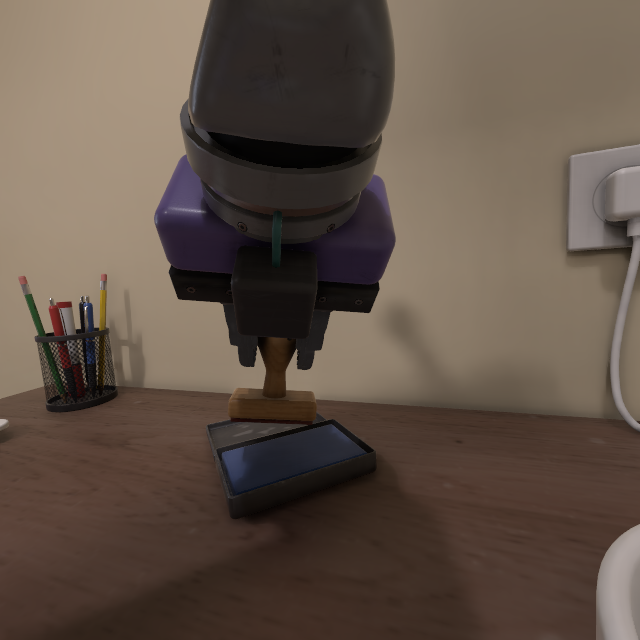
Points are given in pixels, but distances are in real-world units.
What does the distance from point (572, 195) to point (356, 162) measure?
0.293 metres

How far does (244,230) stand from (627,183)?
1.037ft

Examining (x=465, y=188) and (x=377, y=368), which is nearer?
(x=465, y=188)

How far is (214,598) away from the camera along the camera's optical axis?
15.7 cm

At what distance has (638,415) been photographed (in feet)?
1.011

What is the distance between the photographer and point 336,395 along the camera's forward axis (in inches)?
16.07

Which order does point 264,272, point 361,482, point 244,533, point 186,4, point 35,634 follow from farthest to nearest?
point 186,4
point 361,482
point 244,533
point 35,634
point 264,272

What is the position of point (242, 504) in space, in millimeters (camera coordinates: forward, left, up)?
(208, 49, -116)

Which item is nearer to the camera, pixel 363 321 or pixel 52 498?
pixel 52 498

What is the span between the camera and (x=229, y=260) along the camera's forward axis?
0.451ft

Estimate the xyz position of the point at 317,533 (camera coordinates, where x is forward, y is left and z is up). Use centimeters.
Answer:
(19.3, 0.1, -12.4)

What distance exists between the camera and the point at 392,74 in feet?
0.276

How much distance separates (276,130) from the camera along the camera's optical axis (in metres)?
0.090

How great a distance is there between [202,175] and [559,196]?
333 millimetres

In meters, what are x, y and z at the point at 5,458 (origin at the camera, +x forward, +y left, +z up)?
(0.309, 0.293, -0.129)

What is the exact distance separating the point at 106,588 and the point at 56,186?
0.584 meters

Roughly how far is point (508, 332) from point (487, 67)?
253 millimetres

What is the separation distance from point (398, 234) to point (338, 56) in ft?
0.966

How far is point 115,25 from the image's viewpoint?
446 mm

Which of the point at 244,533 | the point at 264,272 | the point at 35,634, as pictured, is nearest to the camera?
the point at 264,272

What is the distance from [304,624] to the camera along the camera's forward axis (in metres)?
0.142

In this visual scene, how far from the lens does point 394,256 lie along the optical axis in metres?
0.363
